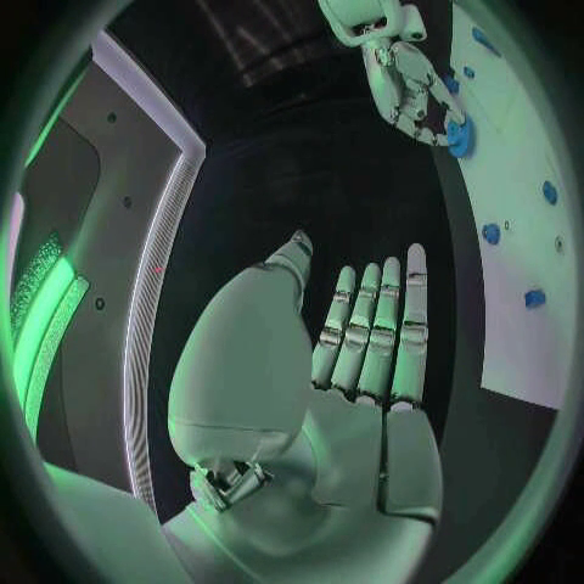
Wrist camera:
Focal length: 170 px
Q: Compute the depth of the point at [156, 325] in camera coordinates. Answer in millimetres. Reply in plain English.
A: Depth: 1031 millimeters.
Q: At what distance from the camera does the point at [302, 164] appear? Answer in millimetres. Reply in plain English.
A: Approximately 825 millimeters.
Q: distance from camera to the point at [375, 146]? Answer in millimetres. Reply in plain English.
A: I'd estimate 698 millimeters.
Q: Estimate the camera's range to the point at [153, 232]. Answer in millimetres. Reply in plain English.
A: Its depth is about 1051 millimeters.
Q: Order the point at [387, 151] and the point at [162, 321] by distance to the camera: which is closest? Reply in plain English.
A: The point at [387, 151] is nearer.
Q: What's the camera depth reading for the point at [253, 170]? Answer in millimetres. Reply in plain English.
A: Maybe 954 millimeters.
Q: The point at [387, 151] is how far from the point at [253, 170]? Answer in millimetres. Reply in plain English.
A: Just about 810 millimeters.
